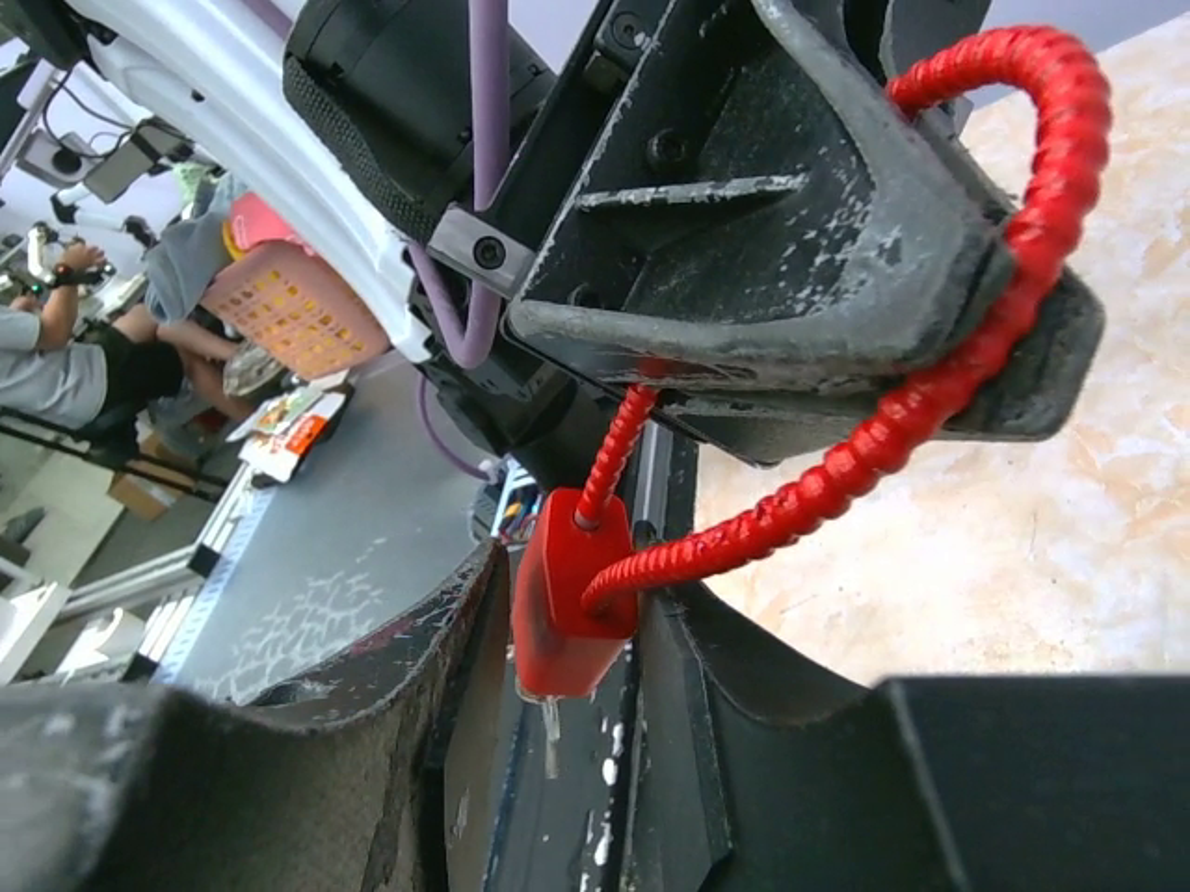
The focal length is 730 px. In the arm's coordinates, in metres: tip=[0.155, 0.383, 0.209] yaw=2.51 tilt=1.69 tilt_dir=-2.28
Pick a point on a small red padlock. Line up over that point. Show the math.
Small red padlock: at (564, 645)
Where the gripper would land: (576, 550)
Error right in the image ≈ -0.003 m
Error up in the image ≈ -0.021 m
Image right, in the arm's axes = (cos(yaw), sin(yaw)) = (cos(2.51), sin(2.51)) = (-0.807, 0.590)
Image up, in the arm's axes = (-sin(yaw), cos(yaw)) = (-0.590, -0.807)
Move = error right * image right + error up * image up = -0.003 * (-0.807, 0.590) + (-0.021) * (-0.590, -0.807) = (0.015, 0.015) m
Target = tip + move = (0.155, 0.383) + (0.015, 0.015) = (0.170, 0.398) m
Distance to move = sqrt(0.015^2 + 0.015^2) = 0.021 m
Lined up to begin with (within 0.02 m)? 0.021 >= 0.02, so no
